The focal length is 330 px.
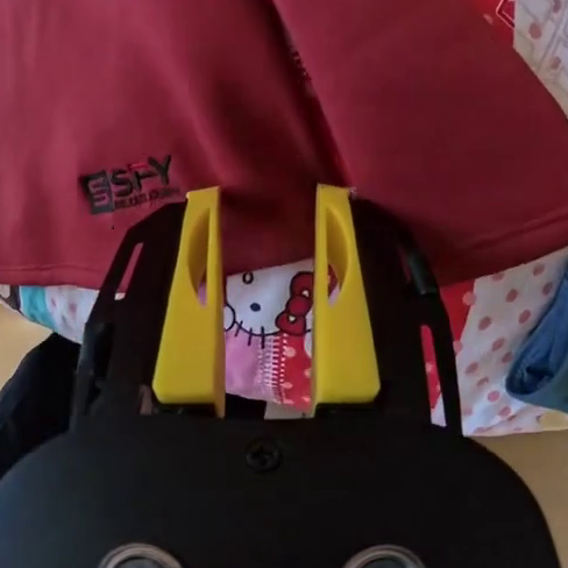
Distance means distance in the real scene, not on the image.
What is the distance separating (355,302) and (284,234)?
3.91 inches

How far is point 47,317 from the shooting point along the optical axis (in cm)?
29.1

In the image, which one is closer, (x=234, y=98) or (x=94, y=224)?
(x=234, y=98)

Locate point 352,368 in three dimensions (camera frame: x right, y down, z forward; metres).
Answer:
(0.015, 0.019, 0.072)

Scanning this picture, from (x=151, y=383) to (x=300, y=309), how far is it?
14.0 centimetres

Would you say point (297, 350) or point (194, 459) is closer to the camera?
point (194, 459)

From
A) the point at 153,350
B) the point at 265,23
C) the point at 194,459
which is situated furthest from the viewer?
the point at 265,23

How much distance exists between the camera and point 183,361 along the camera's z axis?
0.233 ft

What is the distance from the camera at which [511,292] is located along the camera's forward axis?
0.569 feet

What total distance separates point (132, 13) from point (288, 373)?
0.849 ft

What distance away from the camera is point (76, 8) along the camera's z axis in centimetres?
14.0

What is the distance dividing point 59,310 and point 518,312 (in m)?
0.38

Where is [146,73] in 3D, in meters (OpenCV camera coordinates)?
(-0.083, -0.121, 0.154)

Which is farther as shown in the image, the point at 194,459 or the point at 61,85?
the point at 61,85

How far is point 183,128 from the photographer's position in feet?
0.54

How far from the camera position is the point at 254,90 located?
144mm

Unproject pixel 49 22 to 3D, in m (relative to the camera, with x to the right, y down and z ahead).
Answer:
(-0.176, -0.182, 0.146)

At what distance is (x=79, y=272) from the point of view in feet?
0.77

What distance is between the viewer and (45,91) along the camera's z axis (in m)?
0.17

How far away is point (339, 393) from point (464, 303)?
14.7 centimetres

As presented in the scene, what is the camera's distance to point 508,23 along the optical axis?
10.2 cm

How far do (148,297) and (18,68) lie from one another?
0.862 ft

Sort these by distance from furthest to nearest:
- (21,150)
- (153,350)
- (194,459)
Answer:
(21,150) > (153,350) > (194,459)
